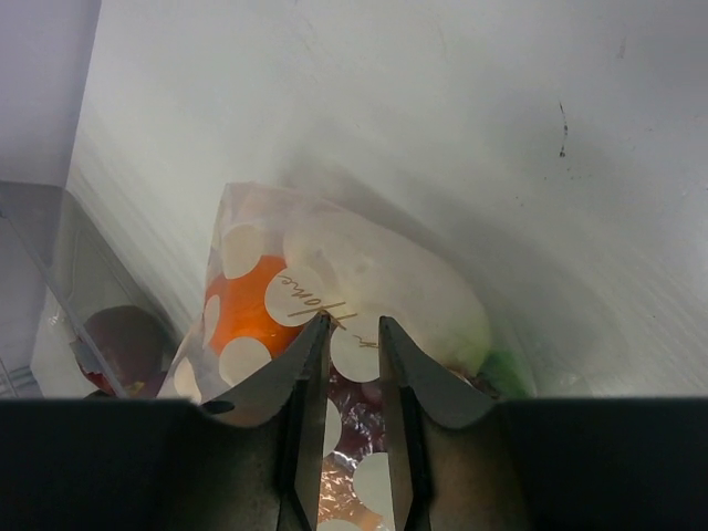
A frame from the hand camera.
- From pixel 603,60, how far is pixel 152,64, in m? Digits only.
= 0.355
- Depth estimate for pixel 152,64, please. I need it in m. Digits only.
= 0.373
- From this vantage point, how far off is pixel 357,378, in m? Digits only.
= 0.183
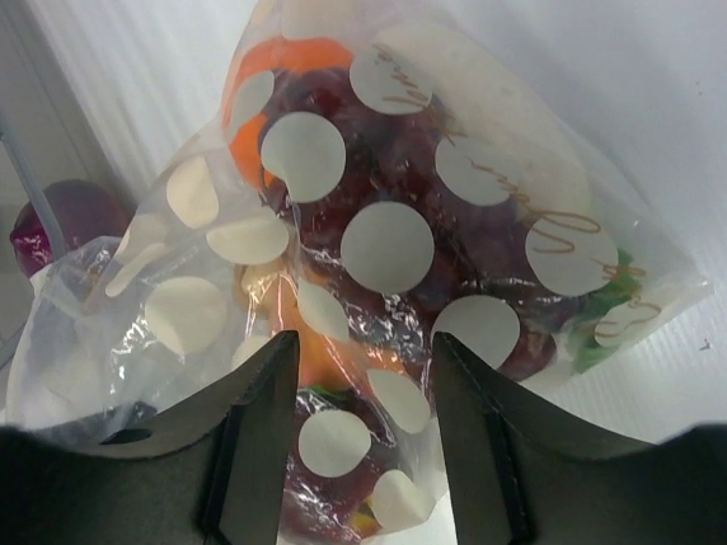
- From pixel 692,207, how far is pixel 104,325, in m? Digits only.
= 0.249
- Depth estimate for pixel 496,390, please. I need it in m. Digits only.
= 0.097
- From this vantage point, how far off is pixel 104,325, in m? Digits only.
= 0.204
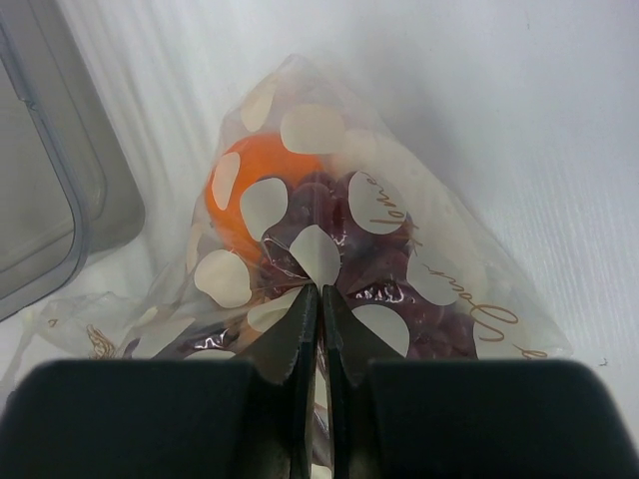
- From pixel 257,232, how far is pixel 221,236, in m? Digits only.
= 0.021
- Depth estimate for pixel 367,117, please. I need it in m. Digits only.
= 0.248
- From this vantage point, how far off is pixel 377,353, in m? Digits only.
= 0.084
